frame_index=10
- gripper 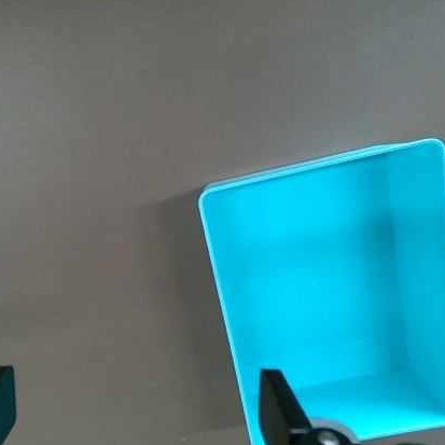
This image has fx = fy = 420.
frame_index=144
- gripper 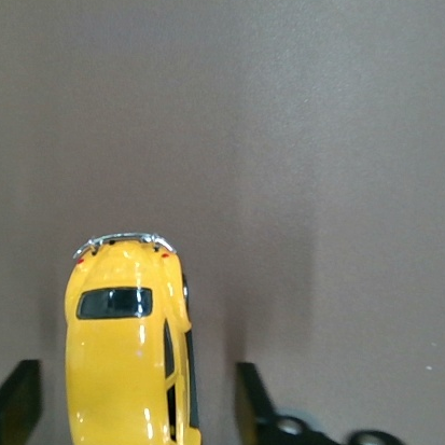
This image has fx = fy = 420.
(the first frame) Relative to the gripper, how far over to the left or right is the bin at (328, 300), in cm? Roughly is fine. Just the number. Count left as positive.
-22
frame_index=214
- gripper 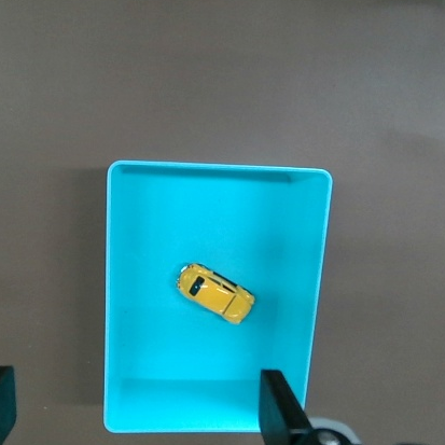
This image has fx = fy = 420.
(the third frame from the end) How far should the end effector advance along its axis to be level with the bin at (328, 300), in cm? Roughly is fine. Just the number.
36
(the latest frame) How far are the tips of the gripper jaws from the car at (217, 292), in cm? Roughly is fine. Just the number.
38
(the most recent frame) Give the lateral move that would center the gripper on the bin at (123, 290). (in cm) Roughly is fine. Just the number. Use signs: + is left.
+5
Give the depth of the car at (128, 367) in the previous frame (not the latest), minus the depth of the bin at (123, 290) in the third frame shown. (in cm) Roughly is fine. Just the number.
-44
